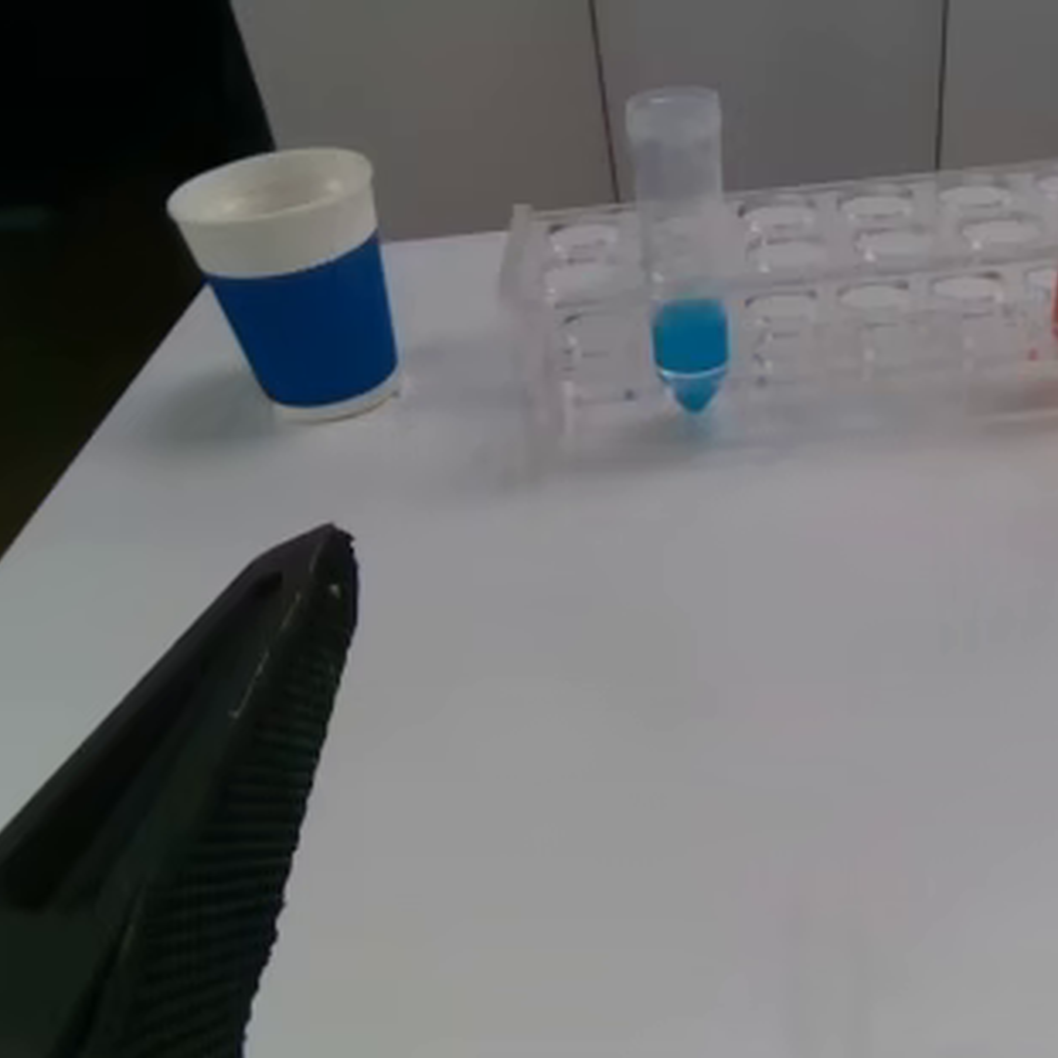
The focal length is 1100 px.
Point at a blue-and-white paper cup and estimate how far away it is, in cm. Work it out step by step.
Pixel: (287, 311)
Edge pixels: (264, 153), (302, 416)
Span in the image = √((302 - 264)² + (416 - 153)²) = 266 px
Actual span ≈ 10.7 cm
Distance = focal length · actual span / span in the image = 1100 · 10.7 / 266 = 44.2 cm
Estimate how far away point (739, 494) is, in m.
0.394
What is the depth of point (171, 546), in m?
0.406
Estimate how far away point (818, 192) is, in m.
0.415
